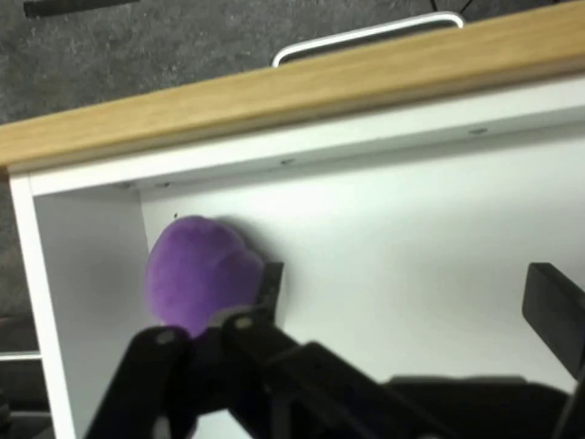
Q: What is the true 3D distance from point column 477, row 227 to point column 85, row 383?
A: Just about 248 millimetres.
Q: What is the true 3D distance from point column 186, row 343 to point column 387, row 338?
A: Just about 205 millimetres.
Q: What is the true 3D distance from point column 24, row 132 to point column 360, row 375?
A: Just about 175 millimetres.
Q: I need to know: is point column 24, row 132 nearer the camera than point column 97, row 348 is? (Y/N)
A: Y
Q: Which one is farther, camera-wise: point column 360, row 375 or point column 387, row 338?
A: It's point column 387, row 338.
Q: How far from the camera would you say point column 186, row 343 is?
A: That's 109 millimetres.
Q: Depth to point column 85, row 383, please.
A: It's about 265 millimetres away.
